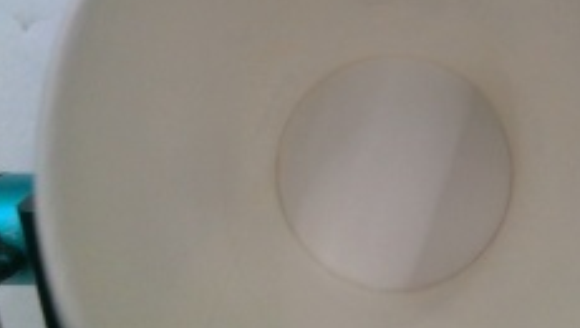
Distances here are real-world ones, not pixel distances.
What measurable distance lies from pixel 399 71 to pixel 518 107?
2.9 centimetres

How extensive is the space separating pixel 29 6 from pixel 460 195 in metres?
0.116

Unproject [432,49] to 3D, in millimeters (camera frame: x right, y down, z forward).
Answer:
(32, -26, 120)

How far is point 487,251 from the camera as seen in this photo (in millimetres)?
120

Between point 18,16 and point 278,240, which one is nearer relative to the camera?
point 278,240

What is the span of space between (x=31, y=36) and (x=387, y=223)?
3.88 inches

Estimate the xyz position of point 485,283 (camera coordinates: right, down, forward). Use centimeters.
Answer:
(3.3, 2.0, 9.1)

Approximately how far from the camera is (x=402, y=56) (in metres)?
0.125

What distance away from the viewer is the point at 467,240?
124 mm

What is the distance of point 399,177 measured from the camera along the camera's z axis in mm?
127

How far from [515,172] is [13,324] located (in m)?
0.114

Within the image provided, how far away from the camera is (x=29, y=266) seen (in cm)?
7.4

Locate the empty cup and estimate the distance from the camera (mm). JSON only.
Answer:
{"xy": [392, 172], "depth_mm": 127}

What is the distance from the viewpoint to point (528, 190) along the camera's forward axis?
11.4 cm

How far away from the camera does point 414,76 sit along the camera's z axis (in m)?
0.127

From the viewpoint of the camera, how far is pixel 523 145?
11.5 cm
